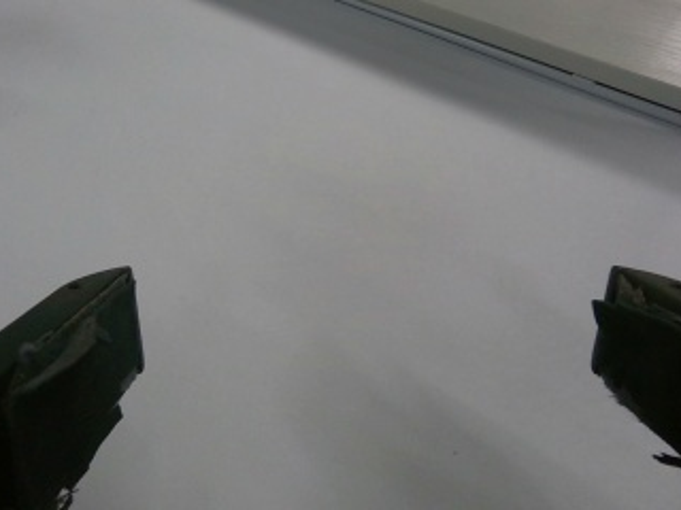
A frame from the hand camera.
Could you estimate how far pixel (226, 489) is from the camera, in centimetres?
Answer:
It's 12.4 cm away.
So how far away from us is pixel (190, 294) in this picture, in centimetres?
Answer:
Roughly 15.8 cm.
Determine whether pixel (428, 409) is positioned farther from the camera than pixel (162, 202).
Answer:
No
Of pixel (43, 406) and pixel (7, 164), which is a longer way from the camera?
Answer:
Pixel (7, 164) is farther.
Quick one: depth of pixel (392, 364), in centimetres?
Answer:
Around 14.5 cm.
